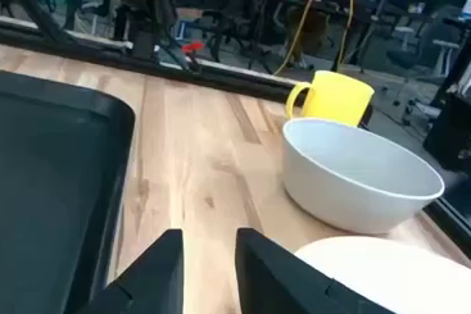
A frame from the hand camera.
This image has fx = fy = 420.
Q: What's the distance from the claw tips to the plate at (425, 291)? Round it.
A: 13 in
